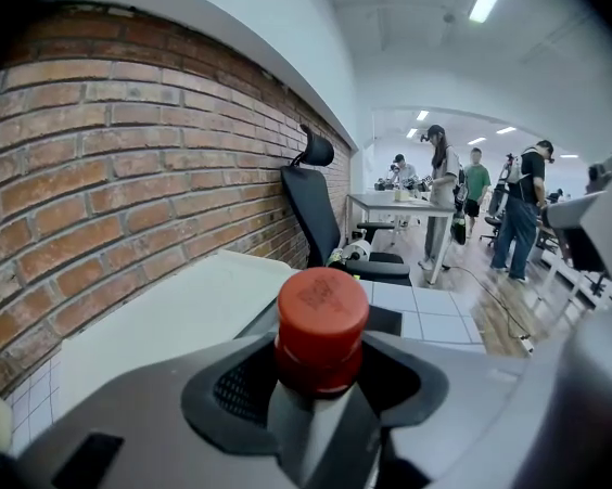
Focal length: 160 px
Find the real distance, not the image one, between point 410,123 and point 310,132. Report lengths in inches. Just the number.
169.2
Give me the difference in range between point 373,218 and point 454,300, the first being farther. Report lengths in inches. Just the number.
40.4
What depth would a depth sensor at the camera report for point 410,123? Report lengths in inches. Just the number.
120.8
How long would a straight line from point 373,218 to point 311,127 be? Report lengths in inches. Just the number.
32.3
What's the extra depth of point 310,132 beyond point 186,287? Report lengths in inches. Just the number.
17.8
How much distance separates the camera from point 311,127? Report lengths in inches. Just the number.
40.8
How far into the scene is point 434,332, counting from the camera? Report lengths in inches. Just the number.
6.2
